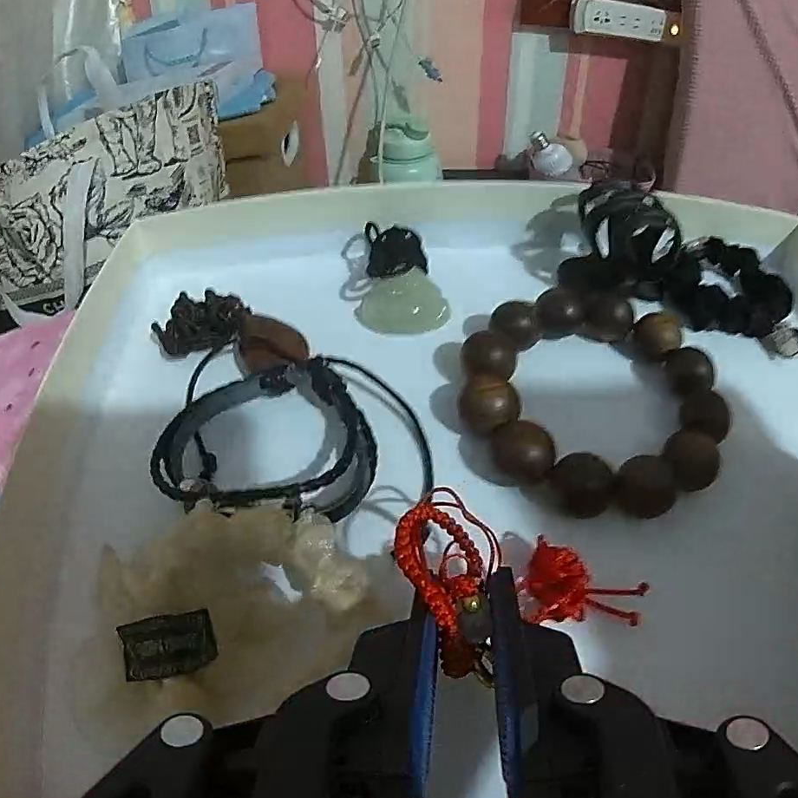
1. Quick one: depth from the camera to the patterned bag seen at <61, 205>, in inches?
12.5 inches
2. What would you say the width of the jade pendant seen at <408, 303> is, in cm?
3.3 centimeters
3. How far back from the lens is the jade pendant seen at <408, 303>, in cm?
19.4 centimeters
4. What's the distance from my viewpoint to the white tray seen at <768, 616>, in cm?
13.9 centimeters
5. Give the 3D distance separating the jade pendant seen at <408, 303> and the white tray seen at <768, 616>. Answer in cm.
16.4 centimeters
